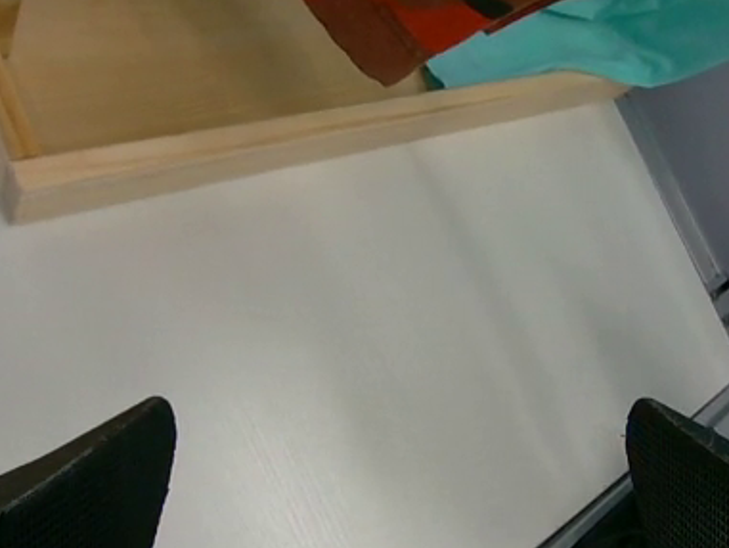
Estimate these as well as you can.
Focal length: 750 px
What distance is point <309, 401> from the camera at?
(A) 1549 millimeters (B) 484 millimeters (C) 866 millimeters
B
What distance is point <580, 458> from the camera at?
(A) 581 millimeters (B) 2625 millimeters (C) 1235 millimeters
A
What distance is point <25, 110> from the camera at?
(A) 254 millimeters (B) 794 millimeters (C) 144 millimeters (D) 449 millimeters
D
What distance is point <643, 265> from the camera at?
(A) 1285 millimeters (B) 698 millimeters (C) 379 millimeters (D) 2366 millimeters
B
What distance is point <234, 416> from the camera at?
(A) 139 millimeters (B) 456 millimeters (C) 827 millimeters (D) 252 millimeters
B
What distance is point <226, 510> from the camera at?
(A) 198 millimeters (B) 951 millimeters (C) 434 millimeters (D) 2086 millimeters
C
